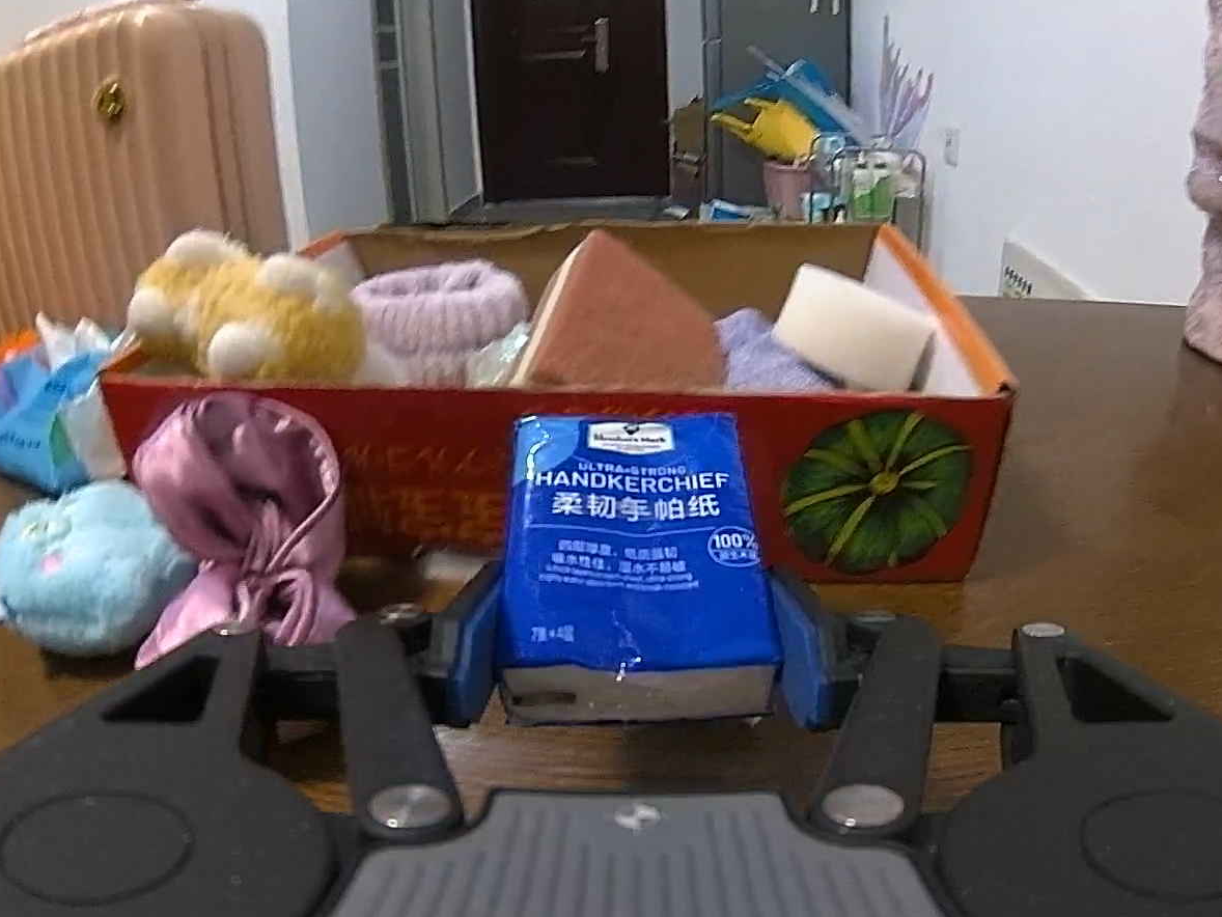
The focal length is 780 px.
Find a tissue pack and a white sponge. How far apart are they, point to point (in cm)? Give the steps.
Tissue pack: pixel (635, 598), depth ≈ 12.7 cm
White sponge: pixel (854, 335), depth ≈ 28.4 cm
Difference across the image ≈ 9.9 cm
Depth difference = 28.4 − 12.7 = 15.7 cm
Distance = √(difference across the image² + depth difference²) = √(9.9² + 15.7²) = 18.6 cm
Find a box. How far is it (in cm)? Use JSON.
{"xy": [865, 484], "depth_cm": 22.5}
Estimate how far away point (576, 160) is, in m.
4.568
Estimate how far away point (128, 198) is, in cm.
38.4
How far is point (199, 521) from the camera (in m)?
0.197
